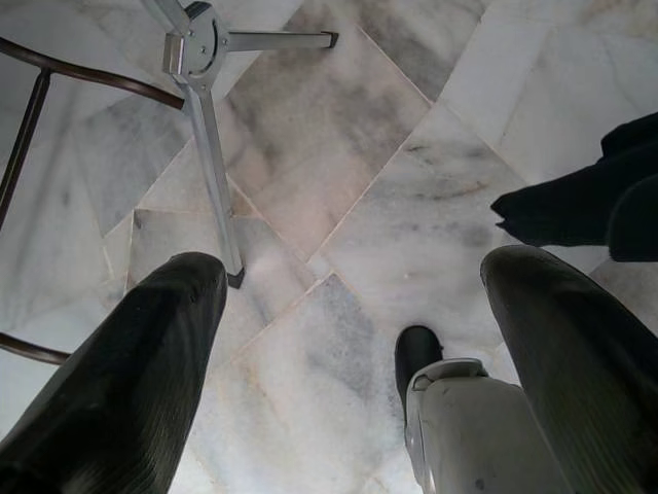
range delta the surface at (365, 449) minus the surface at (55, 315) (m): -0.113
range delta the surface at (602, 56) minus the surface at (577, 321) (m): 0.593
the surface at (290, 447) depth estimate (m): 0.624
